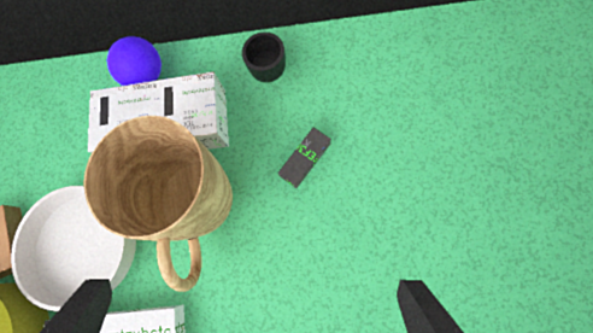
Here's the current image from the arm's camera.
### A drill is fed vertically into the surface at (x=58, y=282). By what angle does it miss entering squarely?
About 0 deg

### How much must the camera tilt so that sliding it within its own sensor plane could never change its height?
About 14 deg

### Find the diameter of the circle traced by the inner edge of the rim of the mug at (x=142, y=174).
About 9 centimeters

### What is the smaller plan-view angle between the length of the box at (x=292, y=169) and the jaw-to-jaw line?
About 52 deg

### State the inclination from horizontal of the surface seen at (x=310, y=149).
About 0 deg

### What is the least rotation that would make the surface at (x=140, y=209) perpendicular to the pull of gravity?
About 85 deg

